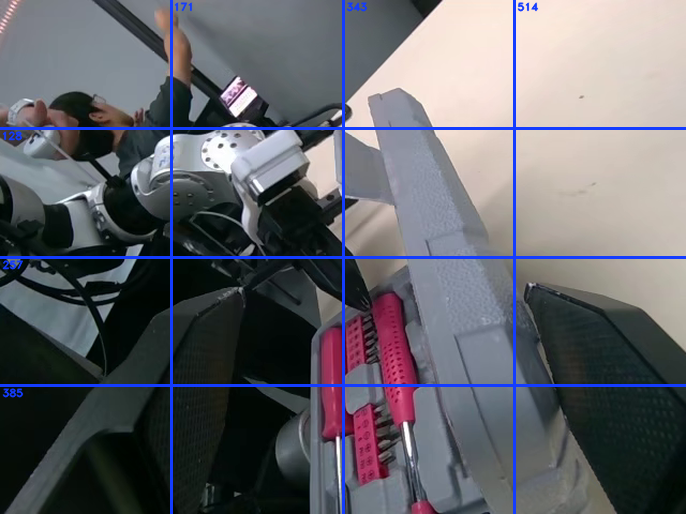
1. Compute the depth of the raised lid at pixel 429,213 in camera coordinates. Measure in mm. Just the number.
135
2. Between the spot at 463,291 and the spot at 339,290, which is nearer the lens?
spot at 463,291
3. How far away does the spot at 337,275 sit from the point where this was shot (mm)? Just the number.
278
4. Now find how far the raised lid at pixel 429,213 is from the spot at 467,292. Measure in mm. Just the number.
39
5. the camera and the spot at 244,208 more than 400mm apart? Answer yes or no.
No
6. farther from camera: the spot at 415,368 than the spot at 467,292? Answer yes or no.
Yes
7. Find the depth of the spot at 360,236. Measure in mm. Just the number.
422
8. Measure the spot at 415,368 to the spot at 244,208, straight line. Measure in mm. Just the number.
160
